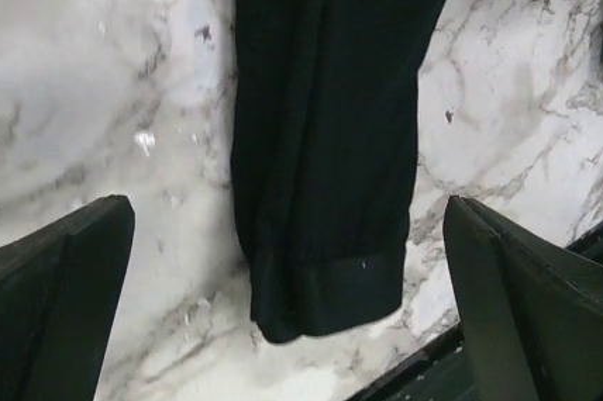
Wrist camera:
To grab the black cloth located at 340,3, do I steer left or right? right
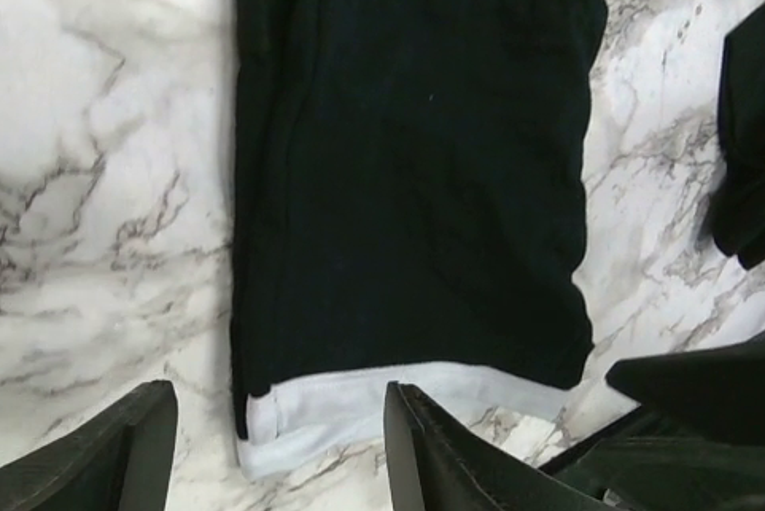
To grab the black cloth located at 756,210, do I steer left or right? right
